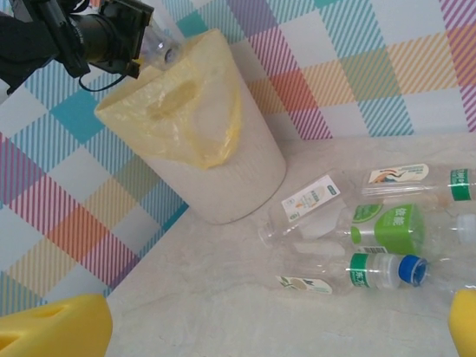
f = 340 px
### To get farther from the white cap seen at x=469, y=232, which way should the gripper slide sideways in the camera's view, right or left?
left

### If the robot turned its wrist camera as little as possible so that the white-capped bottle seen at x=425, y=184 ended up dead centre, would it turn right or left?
right

